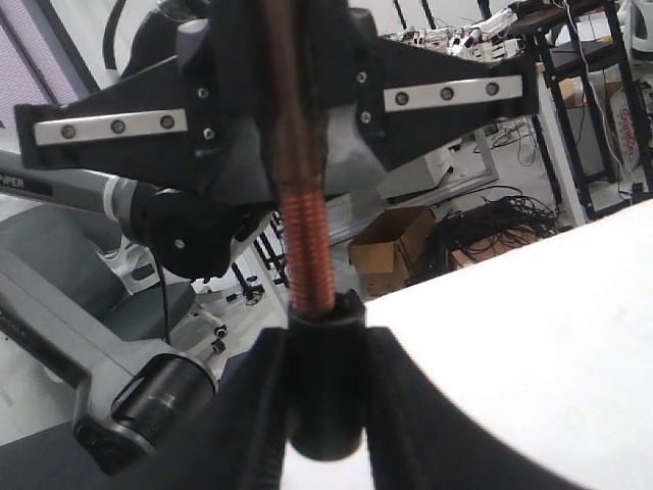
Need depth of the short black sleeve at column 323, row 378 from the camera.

Close to 103 millimetres.

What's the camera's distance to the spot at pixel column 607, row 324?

The spot at pixel column 607, row 324 sits about 484 millimetres away.

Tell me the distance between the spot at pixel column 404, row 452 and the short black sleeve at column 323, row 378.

Roughly 33 millimetres.

